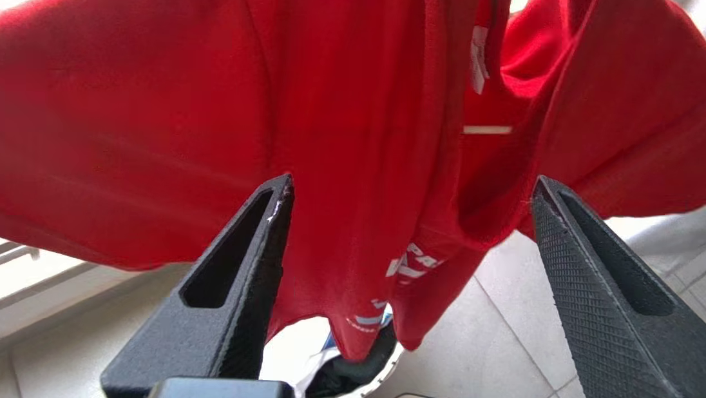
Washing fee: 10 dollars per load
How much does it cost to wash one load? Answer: 10 dollars.
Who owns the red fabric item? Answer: I can't tell from the photo.
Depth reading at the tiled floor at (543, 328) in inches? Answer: about 49 inches
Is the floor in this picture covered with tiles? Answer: Yes, the floor is made of light-colored tiles.
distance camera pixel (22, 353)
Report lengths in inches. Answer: about 46 inches
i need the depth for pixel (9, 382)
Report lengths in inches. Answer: about 45 inches
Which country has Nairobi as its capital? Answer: Nairobi is the capital of Kenya.
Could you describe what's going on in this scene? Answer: A piece of red fabric with some white lettering hangs in front of the camera, between two dark gripper fingers. Below it is a light tiled floor with a round white container holding some dark material.
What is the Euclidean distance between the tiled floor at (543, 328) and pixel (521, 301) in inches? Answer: about 4 inches
